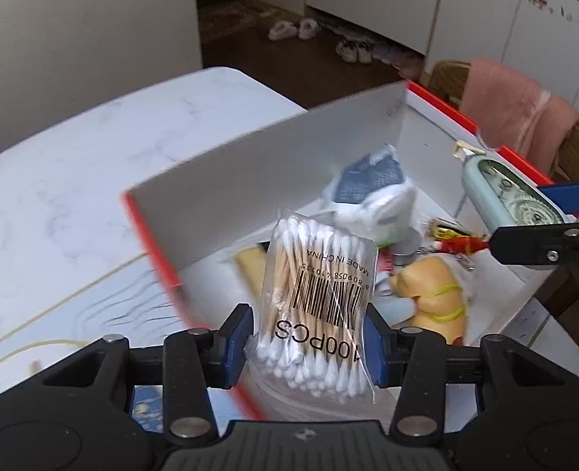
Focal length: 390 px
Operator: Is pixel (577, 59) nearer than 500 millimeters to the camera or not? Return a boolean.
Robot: false
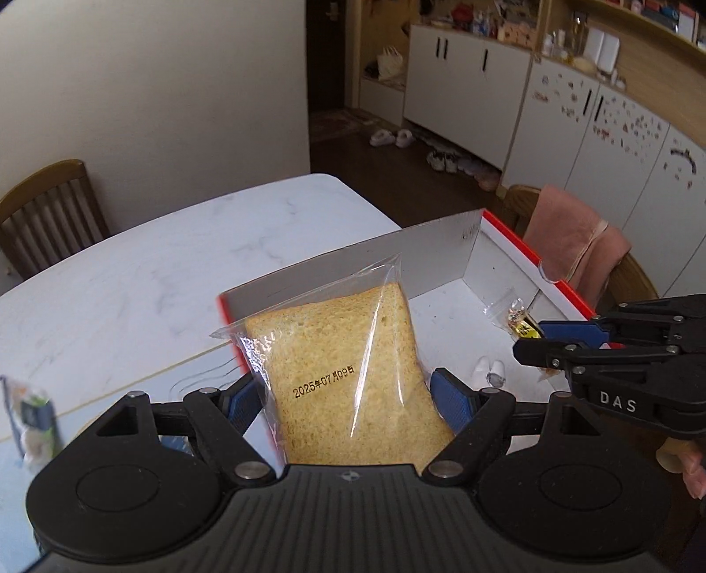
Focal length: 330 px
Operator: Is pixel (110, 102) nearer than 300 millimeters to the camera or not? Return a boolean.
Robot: false
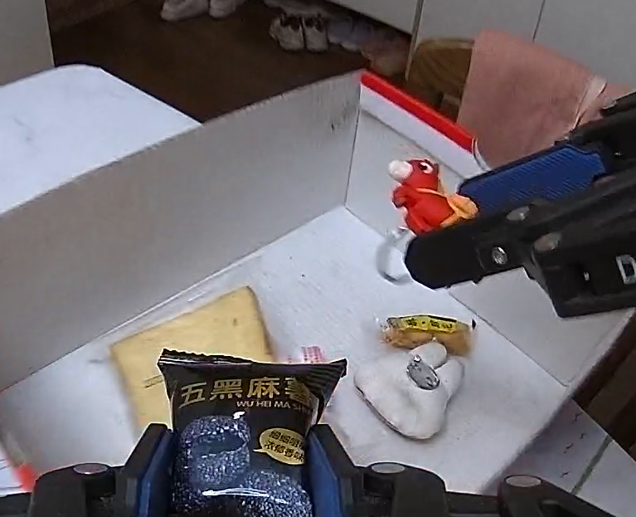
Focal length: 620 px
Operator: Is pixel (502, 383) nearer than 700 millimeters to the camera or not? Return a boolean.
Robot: true
